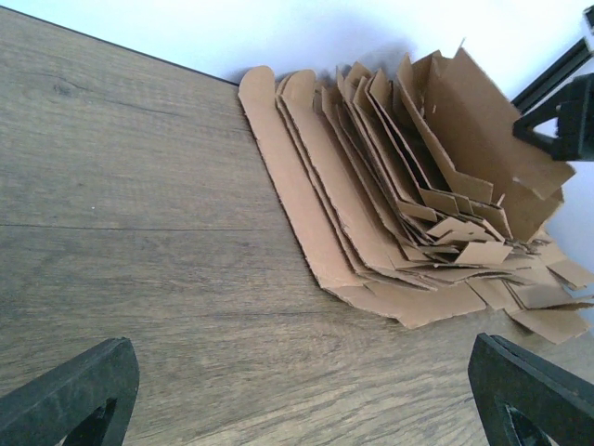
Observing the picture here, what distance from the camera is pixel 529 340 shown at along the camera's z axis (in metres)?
0.46

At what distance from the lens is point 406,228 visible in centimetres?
39.6

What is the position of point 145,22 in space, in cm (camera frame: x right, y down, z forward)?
(-16.8, -22.0, 38.9)

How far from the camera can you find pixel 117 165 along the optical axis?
27.5cm

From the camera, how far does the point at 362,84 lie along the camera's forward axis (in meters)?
0.49

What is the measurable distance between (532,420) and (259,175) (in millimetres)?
318

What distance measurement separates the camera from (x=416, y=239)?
0.39 meters

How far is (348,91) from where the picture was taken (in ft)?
1.63

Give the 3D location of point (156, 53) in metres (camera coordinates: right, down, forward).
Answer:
(-0.168, -0.201, 0.420)

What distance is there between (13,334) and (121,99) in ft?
0.72

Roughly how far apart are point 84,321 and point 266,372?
0.374 feet

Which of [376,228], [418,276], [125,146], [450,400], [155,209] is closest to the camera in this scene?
[155,209]

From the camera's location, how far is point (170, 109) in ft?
1.15

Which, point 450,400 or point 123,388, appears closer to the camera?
point 123,388

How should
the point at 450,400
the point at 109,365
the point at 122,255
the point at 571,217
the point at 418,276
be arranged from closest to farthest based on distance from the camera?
1. the point at 109,365
2. the point at 122,255
3. the point at 450,400
4. the point at 418,276
5. the point at 571,217

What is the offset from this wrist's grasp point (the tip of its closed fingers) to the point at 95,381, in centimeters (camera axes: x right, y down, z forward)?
(-4.5, -0.1, -1.8)

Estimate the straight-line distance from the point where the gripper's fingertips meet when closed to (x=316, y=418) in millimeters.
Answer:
171

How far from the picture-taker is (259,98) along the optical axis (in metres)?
0.44

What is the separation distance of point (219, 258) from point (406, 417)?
19.0 centimetres

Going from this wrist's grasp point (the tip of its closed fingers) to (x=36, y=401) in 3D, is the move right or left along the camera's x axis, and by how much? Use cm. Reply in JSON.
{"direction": "left", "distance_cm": 4.6}

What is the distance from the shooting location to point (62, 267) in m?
0.21

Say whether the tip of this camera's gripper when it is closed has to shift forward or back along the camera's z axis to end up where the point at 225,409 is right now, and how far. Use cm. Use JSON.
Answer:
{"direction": "forward", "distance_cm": 11.6}

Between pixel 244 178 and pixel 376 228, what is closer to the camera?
pixel 244 178

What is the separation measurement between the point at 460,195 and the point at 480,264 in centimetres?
9.6

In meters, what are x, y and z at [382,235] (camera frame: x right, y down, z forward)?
(0.090, 0.010, 0.400)

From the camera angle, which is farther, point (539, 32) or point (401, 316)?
point (539, 32)

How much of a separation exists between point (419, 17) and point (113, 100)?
1.362 feet
